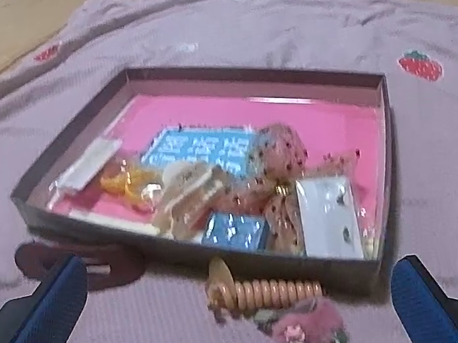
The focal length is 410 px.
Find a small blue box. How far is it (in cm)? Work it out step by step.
Location: (226, 230)
Edge pixels: (206, 228), (267, 236)
Apparent size = sqrt((267 - 206)^2 + (236 - 228)^2) = 62 px
Real size: about 4.3 cm
Depth = focal length * real size / apparent size = 410 * 4.3 / 62 = 28.4 cm
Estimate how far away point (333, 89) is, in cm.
41.1
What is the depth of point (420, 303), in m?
0.094
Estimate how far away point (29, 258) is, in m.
0.283
